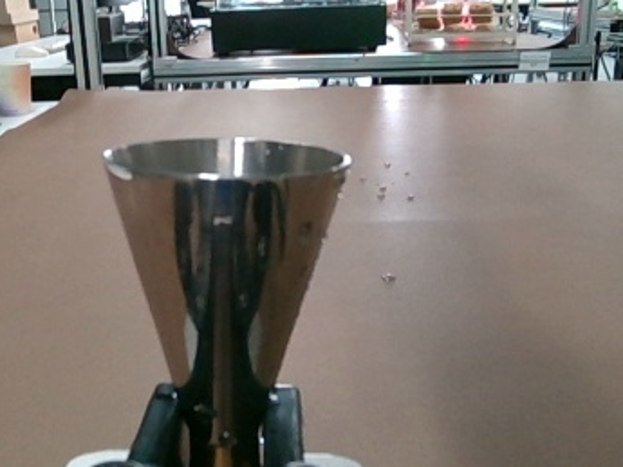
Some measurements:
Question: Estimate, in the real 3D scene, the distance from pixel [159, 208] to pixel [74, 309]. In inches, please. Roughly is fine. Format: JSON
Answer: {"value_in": 14}

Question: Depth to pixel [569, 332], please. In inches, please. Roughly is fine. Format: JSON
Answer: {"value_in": 16}

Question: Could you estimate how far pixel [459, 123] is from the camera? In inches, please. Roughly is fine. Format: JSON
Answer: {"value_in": 38}

